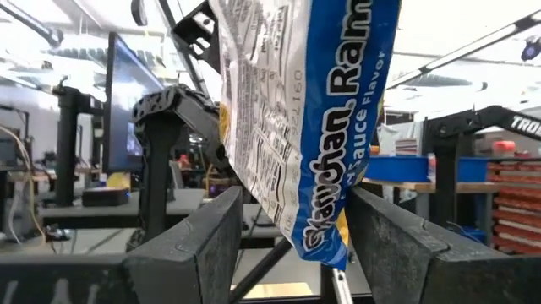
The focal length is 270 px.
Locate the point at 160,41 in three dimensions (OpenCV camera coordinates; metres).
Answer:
(-1.627, -1.635, 3.935)

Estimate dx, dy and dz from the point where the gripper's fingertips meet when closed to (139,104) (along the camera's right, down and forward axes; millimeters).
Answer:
(-245, -108, 369)

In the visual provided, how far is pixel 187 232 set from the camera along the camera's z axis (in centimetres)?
6.9

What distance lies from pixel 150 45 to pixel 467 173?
4.187 metres

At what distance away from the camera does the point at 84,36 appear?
385.9cm

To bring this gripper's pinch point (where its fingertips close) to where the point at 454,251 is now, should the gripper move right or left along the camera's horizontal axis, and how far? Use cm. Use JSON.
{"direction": "right", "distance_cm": 2.9}

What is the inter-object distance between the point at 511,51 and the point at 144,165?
551.2 centimetres

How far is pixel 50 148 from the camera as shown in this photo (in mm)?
4415

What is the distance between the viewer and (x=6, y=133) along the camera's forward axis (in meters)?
3.484

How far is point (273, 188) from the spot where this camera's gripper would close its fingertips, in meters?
0.012

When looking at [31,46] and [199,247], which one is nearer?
[199,247]

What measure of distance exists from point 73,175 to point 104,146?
22.0 centimetres

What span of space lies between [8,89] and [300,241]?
575.2 centimetres

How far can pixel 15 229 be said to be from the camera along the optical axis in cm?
346.5

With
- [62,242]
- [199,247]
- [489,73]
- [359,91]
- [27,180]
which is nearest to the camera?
[199,247]

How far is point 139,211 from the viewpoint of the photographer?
0.506 meters

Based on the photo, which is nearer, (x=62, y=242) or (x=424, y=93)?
(x=62, y=242)

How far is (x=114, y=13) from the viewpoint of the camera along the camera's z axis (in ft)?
11.599

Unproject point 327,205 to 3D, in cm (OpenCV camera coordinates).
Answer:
(2.1, 1.9, 10.3)

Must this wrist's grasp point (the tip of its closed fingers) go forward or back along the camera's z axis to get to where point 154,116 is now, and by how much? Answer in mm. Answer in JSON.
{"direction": "forward", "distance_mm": 370}

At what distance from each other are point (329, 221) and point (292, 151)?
0.033 m

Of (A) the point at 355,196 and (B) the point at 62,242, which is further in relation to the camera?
(B) the point at 62,242

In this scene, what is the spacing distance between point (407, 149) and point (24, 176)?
480.4cm

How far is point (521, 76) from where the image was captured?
4.279 metres

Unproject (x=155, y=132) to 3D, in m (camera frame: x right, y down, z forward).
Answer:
(-0.211, -0.040, 0.490)

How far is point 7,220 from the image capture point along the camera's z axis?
3.461m

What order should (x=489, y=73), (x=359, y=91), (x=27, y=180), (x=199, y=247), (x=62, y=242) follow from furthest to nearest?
(x=489, y=73) → (x=27, y=180) → (x=62, y=242) → (x=359, y=91) → (x=199, y=247)
